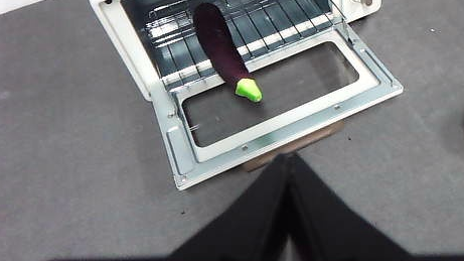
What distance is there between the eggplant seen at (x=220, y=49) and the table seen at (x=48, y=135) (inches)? Approx. 11.4 inches
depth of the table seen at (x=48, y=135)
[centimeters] Approx. 63.6 centimeters
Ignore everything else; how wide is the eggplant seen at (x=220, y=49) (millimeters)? Approx. 34 millimeters
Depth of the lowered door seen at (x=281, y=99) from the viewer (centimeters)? Approx. 62.7 centimeters
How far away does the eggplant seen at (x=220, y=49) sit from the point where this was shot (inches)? Approx. 21.5 inches
